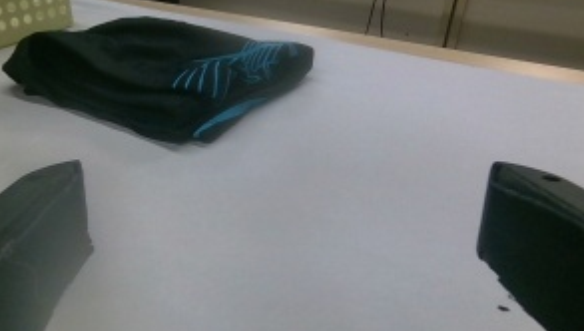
the spot at pixel (148, 318) distance from lens: 17.1 centimetres
the spot at pixel (80, 88) distance from lens: 29.8 centimetres
the spot at pixel (415, 244) distance from lens: 21.8 centimetres
the spot at pixel (142, 12) distance from lens: 53.1 centimetres
